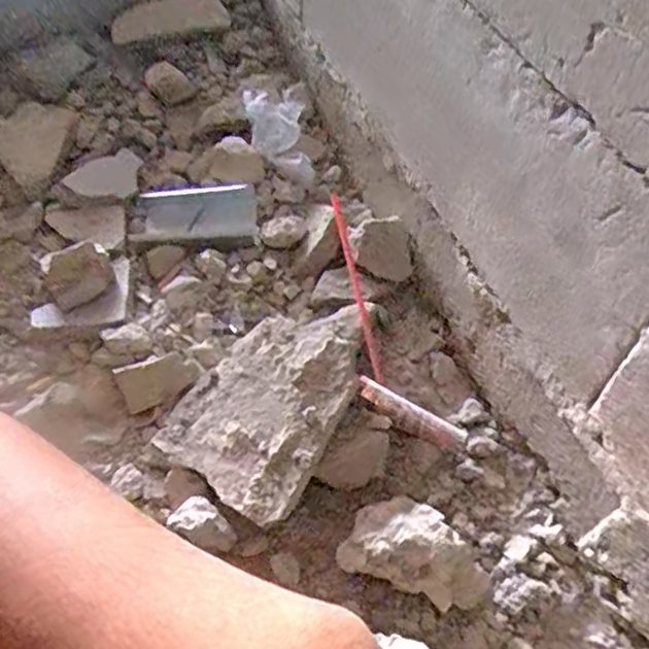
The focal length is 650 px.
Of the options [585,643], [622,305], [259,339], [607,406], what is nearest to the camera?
[622,305]

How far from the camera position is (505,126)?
1.645ft

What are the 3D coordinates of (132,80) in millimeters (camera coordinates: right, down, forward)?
(-271, -344, 924)

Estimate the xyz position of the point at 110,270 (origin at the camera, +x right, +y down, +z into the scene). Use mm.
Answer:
(-245, -62, 752)

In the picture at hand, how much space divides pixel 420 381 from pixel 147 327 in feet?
0.980

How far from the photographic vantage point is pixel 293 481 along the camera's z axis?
1.913 ft

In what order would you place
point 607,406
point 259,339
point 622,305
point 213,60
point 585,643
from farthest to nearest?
point 213,60, point 259,339, point 585,643, point 607,406, point 622,305

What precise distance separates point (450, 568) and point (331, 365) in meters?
0.209

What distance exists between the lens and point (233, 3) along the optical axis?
1.026 m

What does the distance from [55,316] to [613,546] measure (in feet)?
1.943

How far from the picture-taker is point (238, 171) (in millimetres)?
839

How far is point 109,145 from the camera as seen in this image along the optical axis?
0.919 meters

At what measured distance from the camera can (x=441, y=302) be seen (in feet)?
2.318

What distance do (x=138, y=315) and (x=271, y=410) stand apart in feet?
0.656

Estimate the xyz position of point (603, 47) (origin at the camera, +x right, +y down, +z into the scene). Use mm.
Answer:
(161, -160, 379)

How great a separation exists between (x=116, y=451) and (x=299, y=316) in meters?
0.240

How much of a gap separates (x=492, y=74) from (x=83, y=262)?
47.4 cm

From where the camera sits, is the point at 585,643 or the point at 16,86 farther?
the point at 16,86

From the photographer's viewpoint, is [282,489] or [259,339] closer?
[282,489]

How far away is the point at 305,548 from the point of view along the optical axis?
0.580 metres

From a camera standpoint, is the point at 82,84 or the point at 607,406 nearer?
the point at 607,406

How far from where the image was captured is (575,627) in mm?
572

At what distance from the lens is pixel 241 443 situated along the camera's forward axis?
60.4 cm
